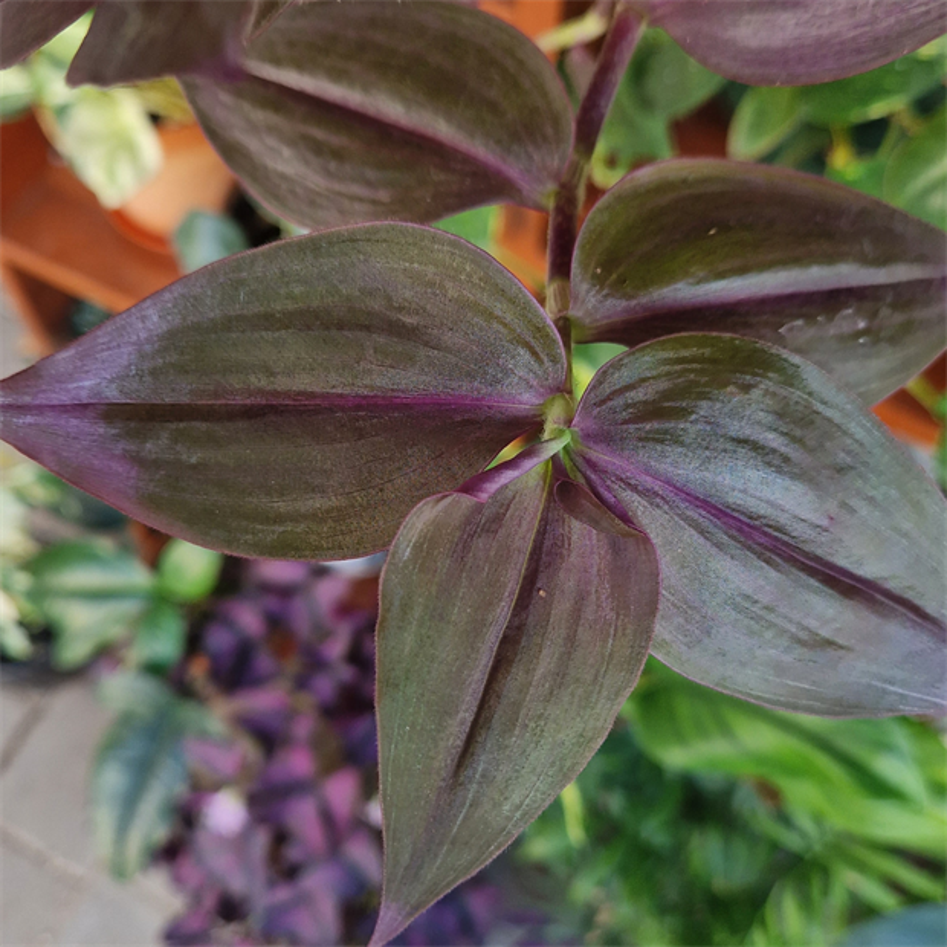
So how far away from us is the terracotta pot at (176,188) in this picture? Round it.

73 centimeters

